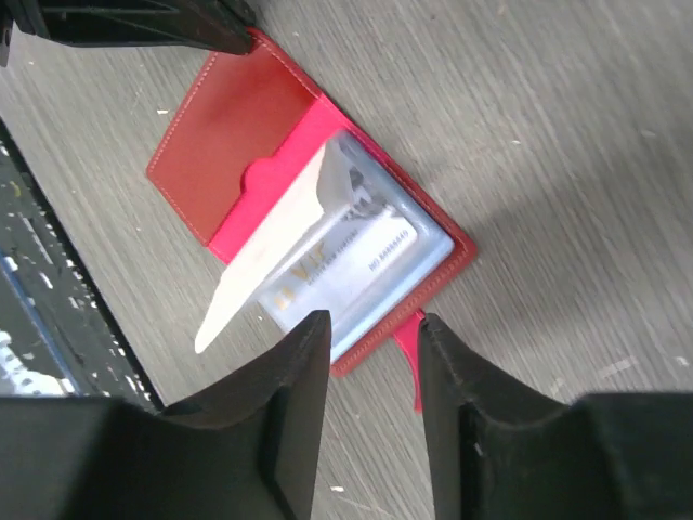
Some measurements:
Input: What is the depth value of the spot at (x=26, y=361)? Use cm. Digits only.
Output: 36.1
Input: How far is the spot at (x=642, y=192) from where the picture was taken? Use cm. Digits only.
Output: 17.2
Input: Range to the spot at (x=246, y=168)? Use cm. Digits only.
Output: 24.3
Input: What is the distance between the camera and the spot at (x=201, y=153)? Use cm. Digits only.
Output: 25.3
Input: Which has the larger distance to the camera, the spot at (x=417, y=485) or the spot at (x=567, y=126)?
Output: spot at (x=417, y=485)
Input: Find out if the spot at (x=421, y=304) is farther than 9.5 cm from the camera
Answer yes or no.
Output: yes
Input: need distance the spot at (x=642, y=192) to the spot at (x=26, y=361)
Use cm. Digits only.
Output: 41.1
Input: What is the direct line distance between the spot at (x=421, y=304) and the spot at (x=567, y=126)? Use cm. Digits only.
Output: 10.0
